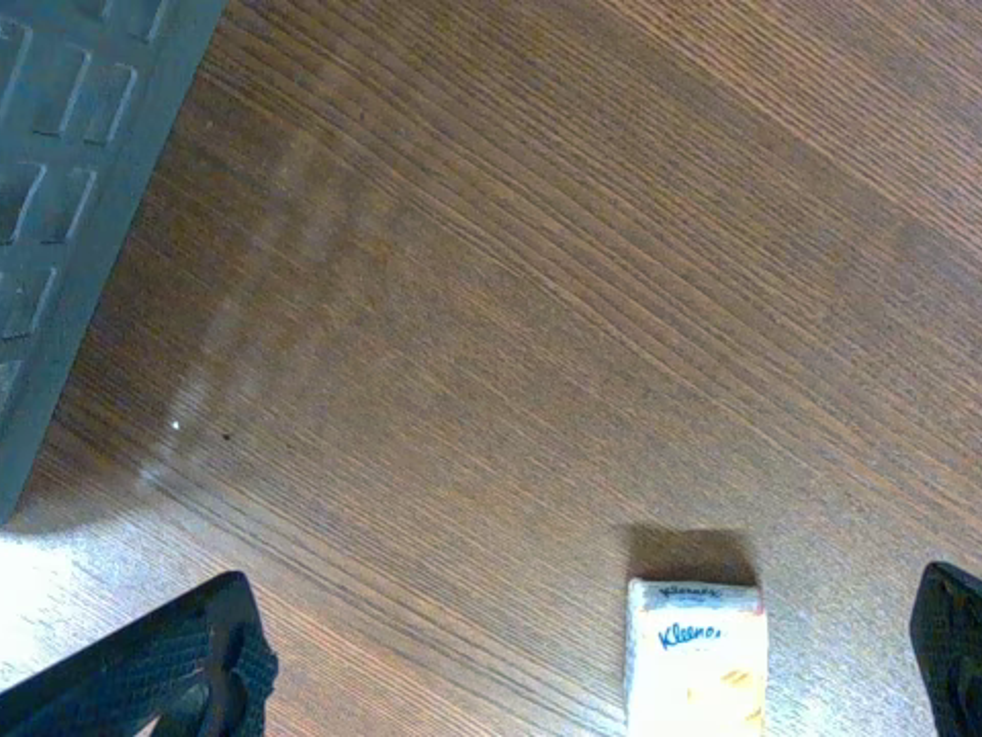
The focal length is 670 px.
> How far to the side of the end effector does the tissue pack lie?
Right 4.2cm
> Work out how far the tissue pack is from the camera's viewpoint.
About 26.0cm
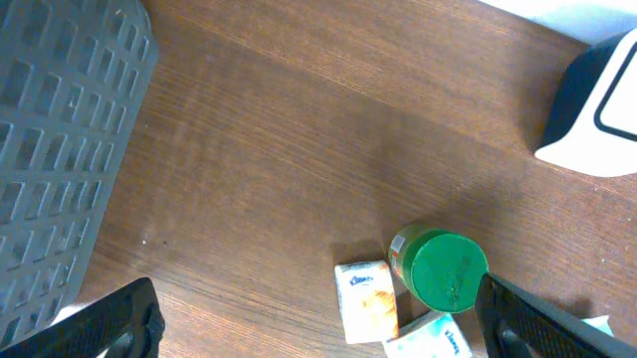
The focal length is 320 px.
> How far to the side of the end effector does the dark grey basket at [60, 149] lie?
Left 18.9cm
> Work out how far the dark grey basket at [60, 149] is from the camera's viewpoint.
About 23.4cm
